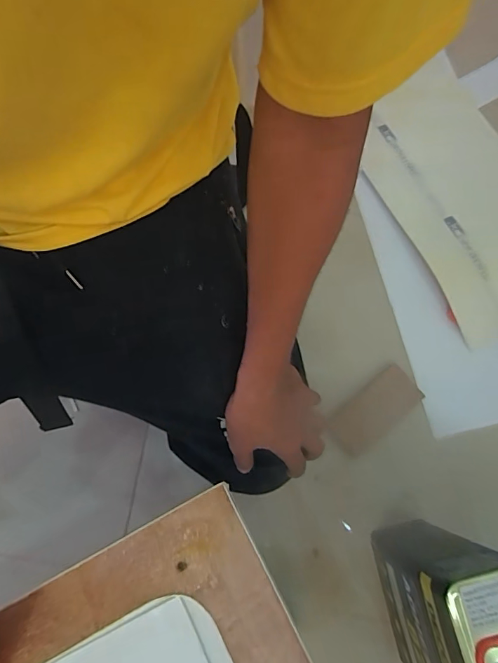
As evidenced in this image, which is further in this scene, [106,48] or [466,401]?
[466,401]

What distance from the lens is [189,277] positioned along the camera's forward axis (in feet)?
1.314

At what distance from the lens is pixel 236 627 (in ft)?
0.992

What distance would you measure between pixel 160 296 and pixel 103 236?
0.075 metres

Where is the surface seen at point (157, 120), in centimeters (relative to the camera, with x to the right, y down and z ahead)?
(-6.0, -13.7, 27.2)

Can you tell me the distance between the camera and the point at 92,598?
0.306 meters

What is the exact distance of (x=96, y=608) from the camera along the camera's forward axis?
0.304 metres

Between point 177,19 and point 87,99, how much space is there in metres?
0.070

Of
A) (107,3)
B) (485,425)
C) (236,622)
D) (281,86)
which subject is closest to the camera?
(107,3)

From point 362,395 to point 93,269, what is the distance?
42.6cm

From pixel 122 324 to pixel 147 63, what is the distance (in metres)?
0.228

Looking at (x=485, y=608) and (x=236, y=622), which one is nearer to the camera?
(x=236, y=622)

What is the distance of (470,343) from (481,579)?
36.6cm

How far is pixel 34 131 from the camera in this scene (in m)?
0.249

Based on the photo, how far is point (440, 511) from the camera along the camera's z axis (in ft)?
1.847

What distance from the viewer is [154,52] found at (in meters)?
0.222

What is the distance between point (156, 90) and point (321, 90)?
9.6 centimetres

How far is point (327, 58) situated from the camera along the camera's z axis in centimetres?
22.0

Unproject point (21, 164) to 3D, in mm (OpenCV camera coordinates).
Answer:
(-150, -110, 275)

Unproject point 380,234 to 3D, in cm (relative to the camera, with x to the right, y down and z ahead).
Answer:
(21.9, -16.2, 69.3)

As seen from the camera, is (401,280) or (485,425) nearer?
(485,425)

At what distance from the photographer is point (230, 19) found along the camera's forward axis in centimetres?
21.1

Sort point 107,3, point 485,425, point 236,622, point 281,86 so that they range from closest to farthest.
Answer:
point 107,3 < point 281,86 < point 236,622 < point 485,425
